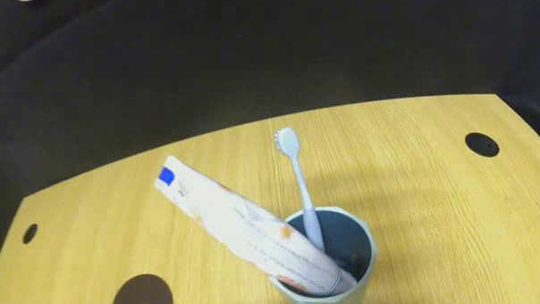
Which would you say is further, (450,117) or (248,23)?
(450,117)

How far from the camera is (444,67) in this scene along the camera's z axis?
388 mm

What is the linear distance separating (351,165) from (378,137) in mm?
78

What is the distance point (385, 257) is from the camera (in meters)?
0.26

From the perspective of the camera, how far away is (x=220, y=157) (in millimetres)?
438

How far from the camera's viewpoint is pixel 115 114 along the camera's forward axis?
430 millimetres

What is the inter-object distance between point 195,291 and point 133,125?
335 mm

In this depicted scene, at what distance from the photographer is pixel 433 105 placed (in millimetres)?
445

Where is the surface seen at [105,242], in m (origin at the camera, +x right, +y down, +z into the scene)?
(-0.244, 0.137, 0.353)

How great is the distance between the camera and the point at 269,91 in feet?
1.44

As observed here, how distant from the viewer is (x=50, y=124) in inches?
16.27

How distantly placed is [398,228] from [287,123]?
0.26 metres

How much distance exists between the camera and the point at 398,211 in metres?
0.30

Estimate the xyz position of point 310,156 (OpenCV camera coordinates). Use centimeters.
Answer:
(5.7, 0.7, 39.9)

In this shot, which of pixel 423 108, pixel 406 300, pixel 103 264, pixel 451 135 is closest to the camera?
pixel 406 300

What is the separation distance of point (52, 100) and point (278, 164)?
39.8 cm

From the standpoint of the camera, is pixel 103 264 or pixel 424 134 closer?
pixel 103 264
